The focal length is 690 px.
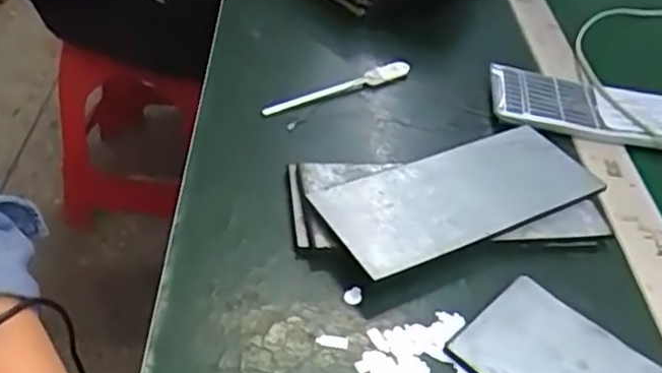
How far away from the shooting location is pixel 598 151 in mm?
550

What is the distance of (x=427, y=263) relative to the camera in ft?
1.40

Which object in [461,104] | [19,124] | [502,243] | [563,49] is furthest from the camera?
[19,124]

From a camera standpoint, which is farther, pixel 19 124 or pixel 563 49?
pixel 19 124

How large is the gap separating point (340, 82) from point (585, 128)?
0.20 meters

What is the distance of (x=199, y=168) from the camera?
484mm

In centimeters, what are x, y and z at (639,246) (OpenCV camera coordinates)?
(21.3, 4.1, 48.4)

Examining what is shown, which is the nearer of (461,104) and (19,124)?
(461,104)

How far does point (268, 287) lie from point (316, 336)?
4.5cm

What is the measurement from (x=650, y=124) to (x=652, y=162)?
3.2 cm

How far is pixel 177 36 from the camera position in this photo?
1.04 meters

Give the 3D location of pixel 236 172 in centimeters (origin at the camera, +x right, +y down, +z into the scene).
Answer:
(-6.7, -1.0, 48.7)

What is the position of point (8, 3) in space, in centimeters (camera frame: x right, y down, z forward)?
(-89.4, -50.7, 191.2)

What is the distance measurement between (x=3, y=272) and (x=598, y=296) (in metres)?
0.35

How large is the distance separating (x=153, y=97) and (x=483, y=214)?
49.12 inches

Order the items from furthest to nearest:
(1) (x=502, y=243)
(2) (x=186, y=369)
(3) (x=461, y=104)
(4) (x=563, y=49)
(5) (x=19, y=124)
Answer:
(5) (x=19, y=124), (4) (x=563, y=49), (3) (x=461, y=104), (1) (x=502, y=243), (2) (x=186, y=369)

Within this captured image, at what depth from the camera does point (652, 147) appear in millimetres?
564

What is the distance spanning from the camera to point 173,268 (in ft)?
1.33

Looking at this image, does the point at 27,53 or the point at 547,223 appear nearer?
the point at 547,223

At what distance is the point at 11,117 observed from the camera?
169.8 centimetres

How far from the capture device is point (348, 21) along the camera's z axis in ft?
2.19

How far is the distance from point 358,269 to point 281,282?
0.05 metres

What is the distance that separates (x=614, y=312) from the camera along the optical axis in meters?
0.43
